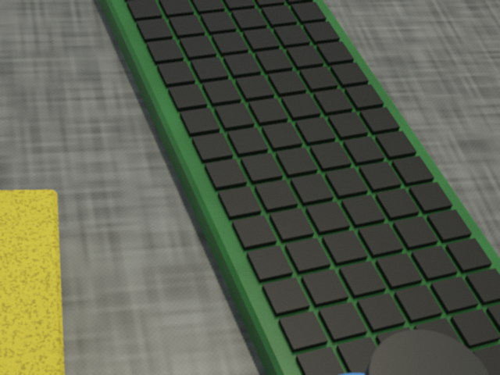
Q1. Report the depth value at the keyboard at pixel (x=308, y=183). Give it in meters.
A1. The camera's distance to the keyboard at pixel (x=308, y=183) comes out to 0.474 metres.

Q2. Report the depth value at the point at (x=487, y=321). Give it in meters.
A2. The camera's distance to the point at (x=487, y=321) comes out to 0.431 metres.

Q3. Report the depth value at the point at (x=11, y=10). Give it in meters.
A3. The camera's distance to the point at (x=11, y=10) comes out to 0.558 metres.

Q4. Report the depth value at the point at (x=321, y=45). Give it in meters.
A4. The camera's distance to the point at (x=321, y=45) comes out to 0.552 metres.

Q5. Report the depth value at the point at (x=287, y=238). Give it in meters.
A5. The camera's distance to the point at (x=287, y=238) comes out to 0.448 metres.

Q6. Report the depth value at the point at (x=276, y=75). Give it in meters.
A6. The camera's distance to the point at (x=276, y=75) comes out to 0.527 metres.

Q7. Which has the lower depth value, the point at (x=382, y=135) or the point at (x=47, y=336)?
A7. Of the point at (x=382, y=135) and the point at (x=47, y=336), nearest the camera position is the point at (x=47, y=336).

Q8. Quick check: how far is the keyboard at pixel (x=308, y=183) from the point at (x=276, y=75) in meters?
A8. The keyboard at pixel (x=308, y=183) and the point at (x=276, y=75) sit about 0.080 metres from each other.

